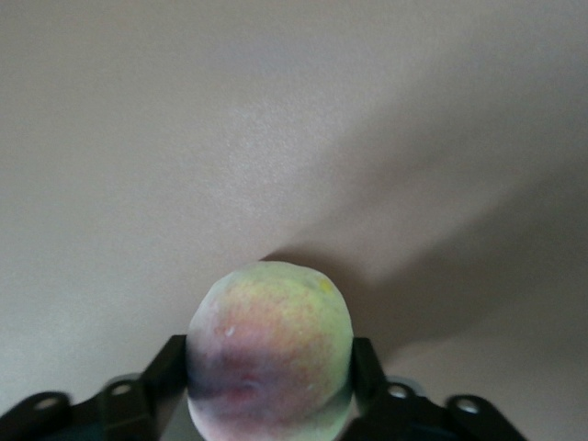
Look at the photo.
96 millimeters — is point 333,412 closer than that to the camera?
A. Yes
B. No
B. No
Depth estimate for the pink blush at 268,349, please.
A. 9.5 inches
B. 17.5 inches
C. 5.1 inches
C. 5.1 inches
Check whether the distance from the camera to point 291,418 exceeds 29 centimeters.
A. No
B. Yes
A. No
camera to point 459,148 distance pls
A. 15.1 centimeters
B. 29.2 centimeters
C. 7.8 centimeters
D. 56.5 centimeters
A. 15.1 centimeters
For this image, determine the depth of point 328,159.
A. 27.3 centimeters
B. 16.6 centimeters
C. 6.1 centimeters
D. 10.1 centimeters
B. 16.6 centimeters
